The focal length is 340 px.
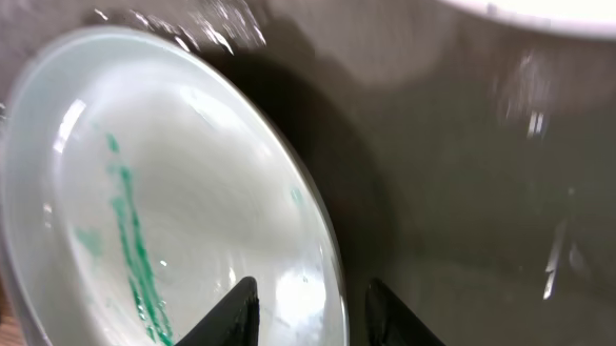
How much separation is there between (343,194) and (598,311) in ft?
0.250

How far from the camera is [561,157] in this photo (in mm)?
87

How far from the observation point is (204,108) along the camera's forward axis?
0.122 metres

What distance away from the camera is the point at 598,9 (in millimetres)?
77

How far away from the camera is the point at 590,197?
8.6cm

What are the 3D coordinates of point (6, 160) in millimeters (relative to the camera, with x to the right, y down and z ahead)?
(-149, -6, 169)

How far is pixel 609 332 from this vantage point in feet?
0.295

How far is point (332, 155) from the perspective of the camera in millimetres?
114

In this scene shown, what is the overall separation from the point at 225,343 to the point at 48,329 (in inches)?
7.13

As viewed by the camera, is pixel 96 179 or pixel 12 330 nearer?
pixel 96 179

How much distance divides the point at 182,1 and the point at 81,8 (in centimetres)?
6.0

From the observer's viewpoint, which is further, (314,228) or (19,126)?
(19,126)

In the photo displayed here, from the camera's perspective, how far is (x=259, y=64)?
4.65 inches

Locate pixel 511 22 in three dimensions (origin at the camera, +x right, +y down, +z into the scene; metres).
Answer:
(0.052, -0.038, 0.085)

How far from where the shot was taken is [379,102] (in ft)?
0.340

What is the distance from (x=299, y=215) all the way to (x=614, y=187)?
3.42 inches

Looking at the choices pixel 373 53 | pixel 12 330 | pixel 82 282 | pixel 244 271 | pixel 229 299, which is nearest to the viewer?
pixel 229 299

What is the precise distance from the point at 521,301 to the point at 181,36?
146 millimetres

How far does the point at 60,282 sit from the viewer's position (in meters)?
0.184

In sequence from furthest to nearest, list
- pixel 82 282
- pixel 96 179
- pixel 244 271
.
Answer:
pixel 82 282, pixel 96 179, pixel 244 271

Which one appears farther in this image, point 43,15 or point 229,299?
point 43,15

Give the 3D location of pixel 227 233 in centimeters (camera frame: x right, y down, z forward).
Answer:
(-3.1, 2.4, 13.3)

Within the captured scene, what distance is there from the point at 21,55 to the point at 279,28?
155 mm
